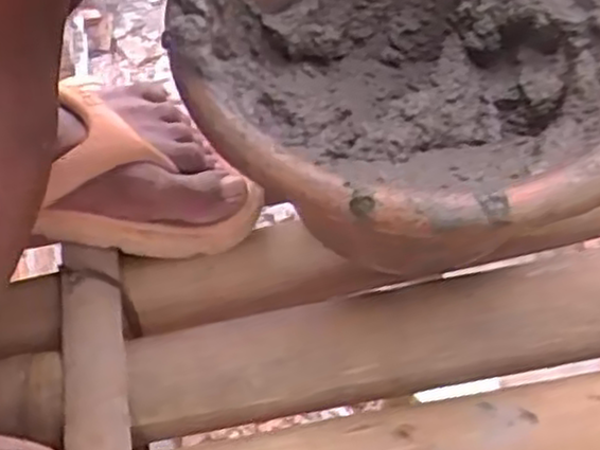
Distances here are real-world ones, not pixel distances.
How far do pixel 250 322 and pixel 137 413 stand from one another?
0.082 meters

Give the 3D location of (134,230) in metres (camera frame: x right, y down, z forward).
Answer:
(-0.103, 0.003, 0.478)

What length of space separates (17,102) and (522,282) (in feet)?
1.002

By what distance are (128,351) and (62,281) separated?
64 mm

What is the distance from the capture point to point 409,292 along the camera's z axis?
1.524 ft

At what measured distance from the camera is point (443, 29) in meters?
0.518

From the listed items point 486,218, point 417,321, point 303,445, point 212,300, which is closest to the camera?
point 486,218

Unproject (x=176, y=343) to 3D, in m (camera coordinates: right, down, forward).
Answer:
(-0.072, 0.069, 0.456)

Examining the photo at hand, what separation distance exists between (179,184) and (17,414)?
161mm

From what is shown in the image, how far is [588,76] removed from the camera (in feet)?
1.452

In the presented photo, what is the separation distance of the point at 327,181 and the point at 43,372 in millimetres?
217

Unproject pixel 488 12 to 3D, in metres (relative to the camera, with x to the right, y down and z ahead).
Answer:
(0.113, -0.129, 0.478)

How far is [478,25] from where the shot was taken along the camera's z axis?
487 mm

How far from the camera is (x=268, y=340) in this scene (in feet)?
1.491

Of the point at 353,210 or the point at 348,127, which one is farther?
the point at 348,127

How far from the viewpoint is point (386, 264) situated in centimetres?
48.1

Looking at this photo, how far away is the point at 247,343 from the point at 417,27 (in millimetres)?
237

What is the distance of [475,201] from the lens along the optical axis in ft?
1.069

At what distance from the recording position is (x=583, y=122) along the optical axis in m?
0.436

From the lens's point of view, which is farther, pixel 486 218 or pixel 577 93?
pixel 577 93

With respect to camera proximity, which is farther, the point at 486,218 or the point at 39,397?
the point at 39,397

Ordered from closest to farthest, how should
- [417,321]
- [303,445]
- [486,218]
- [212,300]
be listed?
1. [486,218]
2. [303,445]
3. [417,321]
4. [212,300]

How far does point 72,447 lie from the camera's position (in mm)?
408
